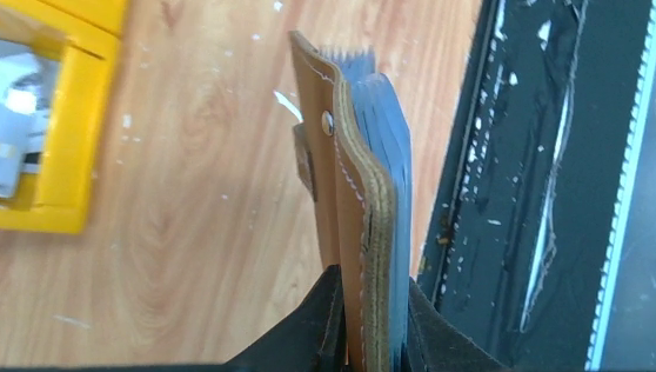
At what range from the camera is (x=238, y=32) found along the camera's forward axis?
13.92 inches

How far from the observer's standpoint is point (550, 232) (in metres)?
0.348

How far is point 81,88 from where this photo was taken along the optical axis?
30.7 centimetres

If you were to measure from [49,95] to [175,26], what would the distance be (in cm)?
8.8

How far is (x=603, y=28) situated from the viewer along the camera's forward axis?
366 millimetres

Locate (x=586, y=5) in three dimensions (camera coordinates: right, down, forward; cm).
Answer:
(19.1, -13.4, 36.6)

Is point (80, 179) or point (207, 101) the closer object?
point (80, 179)

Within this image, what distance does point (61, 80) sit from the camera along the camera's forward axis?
301mm

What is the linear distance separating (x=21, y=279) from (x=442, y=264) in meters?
0.272

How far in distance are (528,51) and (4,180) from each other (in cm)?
35.5

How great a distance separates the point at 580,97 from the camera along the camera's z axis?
0.361 metres

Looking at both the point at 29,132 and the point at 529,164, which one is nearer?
the point at 29,132

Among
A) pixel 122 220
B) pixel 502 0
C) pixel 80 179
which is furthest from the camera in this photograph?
pixel 502 0

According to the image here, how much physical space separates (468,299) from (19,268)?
11.53 inches

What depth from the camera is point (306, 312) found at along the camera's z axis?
0.354 ft

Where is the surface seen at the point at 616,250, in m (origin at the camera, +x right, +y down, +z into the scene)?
(0.213, 0.047, 0.351)

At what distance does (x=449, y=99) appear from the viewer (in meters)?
0.357

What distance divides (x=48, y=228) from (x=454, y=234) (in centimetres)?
25.0

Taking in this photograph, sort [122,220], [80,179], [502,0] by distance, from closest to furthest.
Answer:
[80,179], [122,220], [502,0]

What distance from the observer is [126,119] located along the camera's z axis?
0.345 m

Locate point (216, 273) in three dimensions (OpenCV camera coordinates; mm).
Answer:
(-72, 58, 339)

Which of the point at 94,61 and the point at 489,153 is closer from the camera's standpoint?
the point at 94,61

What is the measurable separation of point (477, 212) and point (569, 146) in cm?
8.5
